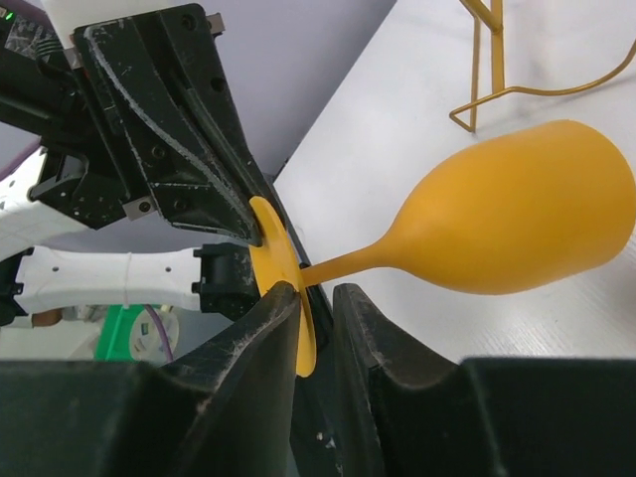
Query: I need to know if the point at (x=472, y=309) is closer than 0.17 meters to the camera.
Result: nope
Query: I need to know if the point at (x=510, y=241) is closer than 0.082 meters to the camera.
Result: nope
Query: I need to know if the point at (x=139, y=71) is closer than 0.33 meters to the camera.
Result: yep
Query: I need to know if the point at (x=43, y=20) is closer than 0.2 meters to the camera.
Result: nope
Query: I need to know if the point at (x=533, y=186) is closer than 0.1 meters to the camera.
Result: nope
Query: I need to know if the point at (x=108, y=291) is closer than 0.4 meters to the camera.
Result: nope
